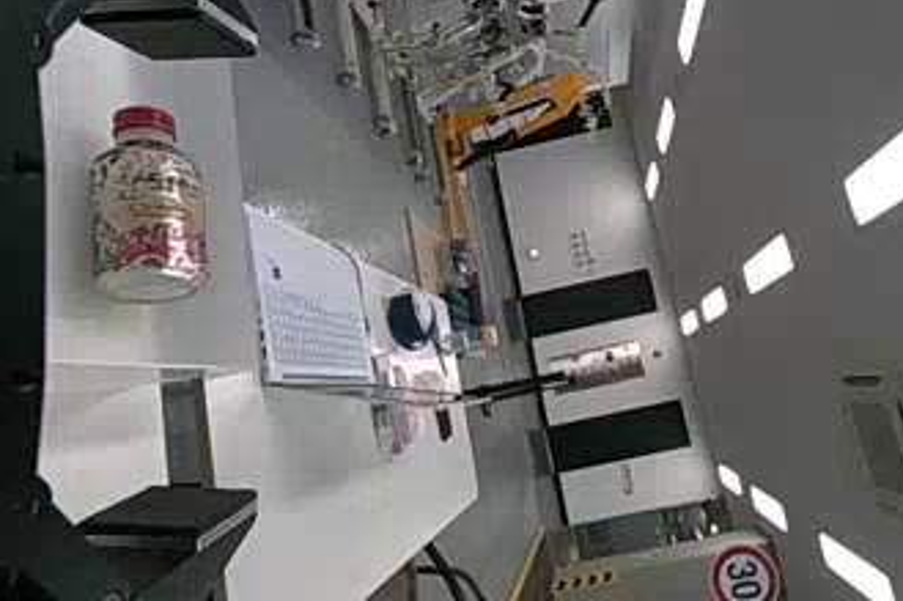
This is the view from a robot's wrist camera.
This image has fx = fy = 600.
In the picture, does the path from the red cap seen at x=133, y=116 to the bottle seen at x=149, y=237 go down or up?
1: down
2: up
1
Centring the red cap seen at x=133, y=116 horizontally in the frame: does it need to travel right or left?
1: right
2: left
1
